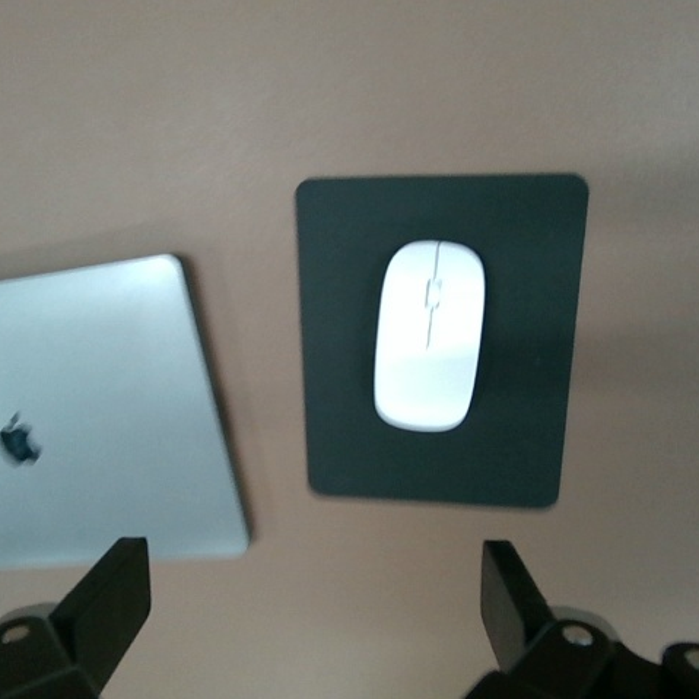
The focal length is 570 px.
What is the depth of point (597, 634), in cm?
10.5
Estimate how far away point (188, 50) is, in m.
0.313
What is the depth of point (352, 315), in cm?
34.6
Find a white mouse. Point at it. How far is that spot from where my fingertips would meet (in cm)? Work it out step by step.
Where the fingertips would meet: at (314, 568), depth ≈ 16.4 cm
White mouse: at (431, 308), depth ≈ 31.4 cm
Forward = object depth − fingertip depth = 31.4 − 16.4 = 15.0 cm
Right of the fingertips ≈ 5.5 cm
Down from the fingertips ≈ -8.8 cm
Straight-line distance = √(forward² + right² + down²) = √(15.0² + 5.5² + (-8.8)²) = 18.2 cm
